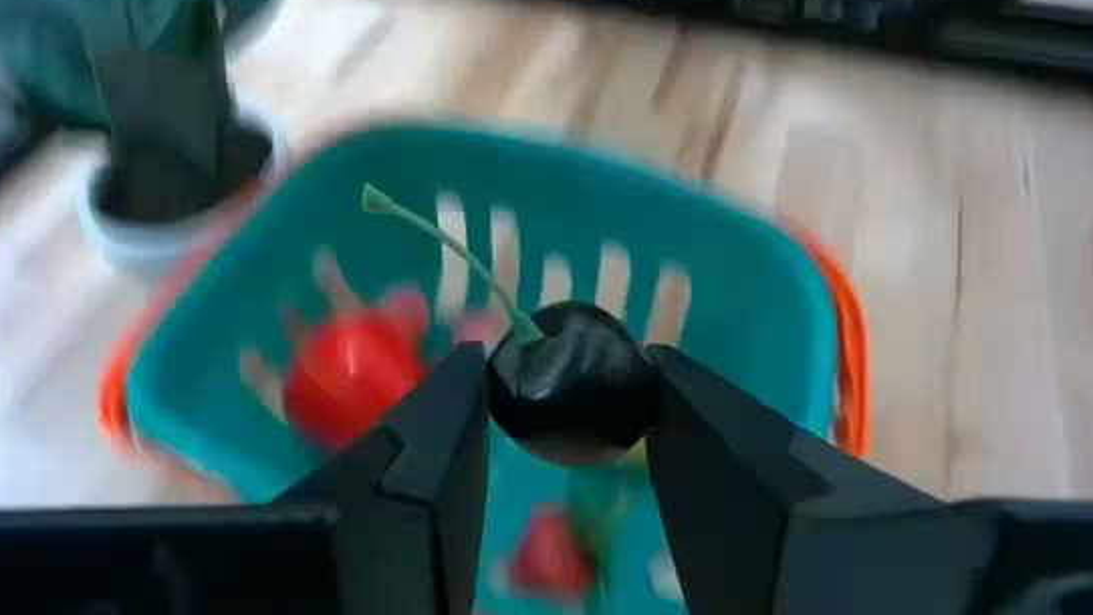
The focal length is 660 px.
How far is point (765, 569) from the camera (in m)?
0.063
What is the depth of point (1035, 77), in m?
0.407
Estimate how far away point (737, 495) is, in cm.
6.8
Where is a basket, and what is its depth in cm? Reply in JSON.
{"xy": [773, 311], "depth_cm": 23.7}
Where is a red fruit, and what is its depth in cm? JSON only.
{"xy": [553, 567], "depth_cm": 25.0}
